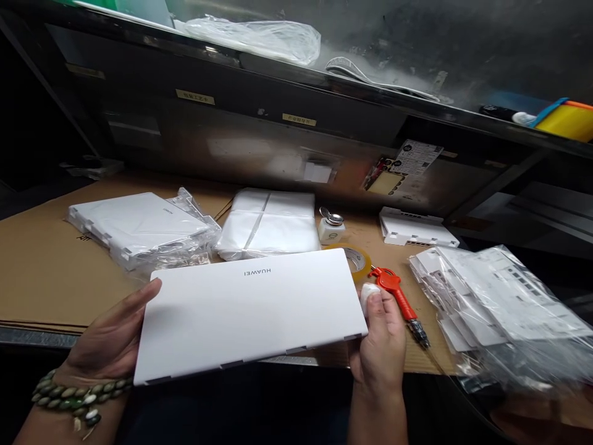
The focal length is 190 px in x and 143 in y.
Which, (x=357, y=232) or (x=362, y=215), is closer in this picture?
(x=357, y=232)

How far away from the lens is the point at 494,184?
49.5 cm

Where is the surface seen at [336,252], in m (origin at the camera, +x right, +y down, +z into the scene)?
(0.054, 0.053, 0.254)

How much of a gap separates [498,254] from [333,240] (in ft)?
1.29

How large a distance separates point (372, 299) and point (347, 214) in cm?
43.8

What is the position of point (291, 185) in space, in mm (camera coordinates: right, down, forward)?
(-14, -149, 597)

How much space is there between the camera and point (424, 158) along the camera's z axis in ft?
1.47

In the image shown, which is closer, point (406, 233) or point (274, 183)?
point (406, 233)

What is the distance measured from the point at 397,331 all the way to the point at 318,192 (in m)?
0.49

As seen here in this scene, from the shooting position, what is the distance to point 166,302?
0.23m

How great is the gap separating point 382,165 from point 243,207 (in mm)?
398

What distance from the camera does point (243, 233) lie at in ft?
1.45

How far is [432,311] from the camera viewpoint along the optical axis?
361 mm

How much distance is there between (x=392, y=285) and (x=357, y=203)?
13.31 inches

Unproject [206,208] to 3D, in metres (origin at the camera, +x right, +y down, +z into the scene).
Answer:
(-0.252, -0.051, 0.600)

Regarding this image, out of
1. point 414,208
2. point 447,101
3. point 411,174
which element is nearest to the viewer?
point 447,101

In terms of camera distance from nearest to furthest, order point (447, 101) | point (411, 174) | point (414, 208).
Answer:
1. point (447, 101)
2. point (411, 174)
3. point (414, 208)

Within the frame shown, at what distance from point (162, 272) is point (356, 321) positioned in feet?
0.78

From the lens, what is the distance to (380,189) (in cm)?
55.8

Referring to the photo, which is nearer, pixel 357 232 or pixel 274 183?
pixel 357 232

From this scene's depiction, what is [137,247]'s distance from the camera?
1.243 feet

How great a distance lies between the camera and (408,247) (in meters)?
0.51

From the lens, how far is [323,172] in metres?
0.53
